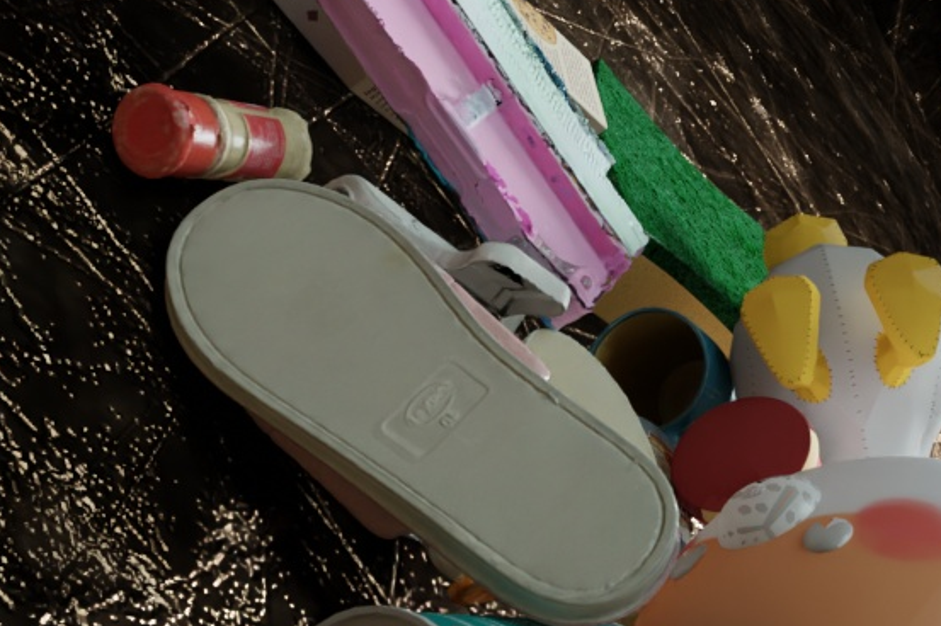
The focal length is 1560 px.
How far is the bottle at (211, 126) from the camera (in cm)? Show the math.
Opposite edges: (111, 130), (309, 136)
Actual size ≈ 9.4 cm
Apparent size = sqrt((309 - 111)^2 + (136 - 130)^2) = 198 px
Depth = focal length * actual size / apparent size = 1560 * 9.4 / 198 = 74.1 cm
